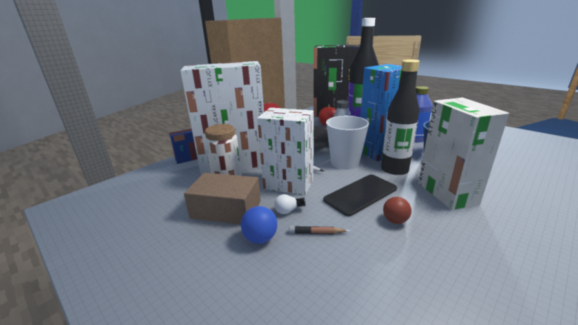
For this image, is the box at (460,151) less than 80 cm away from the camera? yes
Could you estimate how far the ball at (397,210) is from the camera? about 47 cm
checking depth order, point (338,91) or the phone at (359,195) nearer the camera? the phone at (359,195)
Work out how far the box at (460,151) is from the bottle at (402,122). about 13 cm
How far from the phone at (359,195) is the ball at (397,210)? about 10 cm
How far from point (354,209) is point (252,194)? about 18 cm
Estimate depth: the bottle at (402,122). about 58 cm
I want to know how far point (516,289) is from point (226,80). about 56 cm
